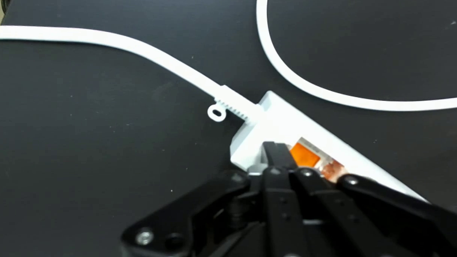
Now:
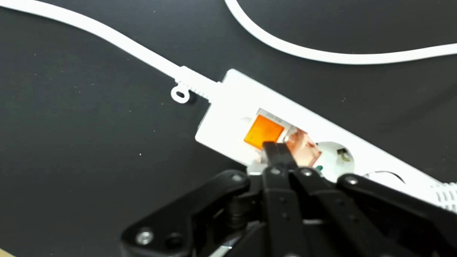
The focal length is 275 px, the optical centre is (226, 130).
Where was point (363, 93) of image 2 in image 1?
[391, 136]
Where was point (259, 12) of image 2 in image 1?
[293, 60]
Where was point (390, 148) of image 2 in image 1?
[415, 187]
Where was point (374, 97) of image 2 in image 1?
[401, 140]
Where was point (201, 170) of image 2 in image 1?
hidden
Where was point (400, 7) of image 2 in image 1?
[430, 58]
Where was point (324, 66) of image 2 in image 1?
[354, 110]
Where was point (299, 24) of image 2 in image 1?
[331, 71]
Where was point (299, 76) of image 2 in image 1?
[329, 119]
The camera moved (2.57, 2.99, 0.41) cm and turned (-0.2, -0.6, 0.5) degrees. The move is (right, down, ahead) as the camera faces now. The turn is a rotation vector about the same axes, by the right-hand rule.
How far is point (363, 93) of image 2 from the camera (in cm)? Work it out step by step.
Same point in image 1: (391, 136)
Lens distortion: small
With the camera's turn undone = (391, 136) rotated by (0.2, 0.6, -0.5) degrees = (395, 134)
Shift in y = 134 - 93 = 41 px
Pixels from centre = 134 - 130 = 4 px
Depth = (focal length * move down - pixels from centre * move ahead) / shift = (275 * 2.99 - 4 * 0.41) / 41 = (822.25 - 1.64) / 41 = 820.61 / 41 = 20.0 cm
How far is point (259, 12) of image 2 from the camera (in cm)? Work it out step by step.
Same point in image 1: (293, 60)
Lens distortion: small
With the camera's turn undone = (293, 60) rotated by (0.2, 0.6, -0.5) degrees = (295, 58)
Shift in y = 58 - 12 = 46 px
Pixels from centre = 58 - 130 = -72 px
Depth = (focal length * move down - pixels from centre * move ahead) / shift = (275 * 2.99 - (-72) * 0.41) / 46 = (822.25 - (-29.52)) / 46 = 851.77 / 46 = 18.5 cm
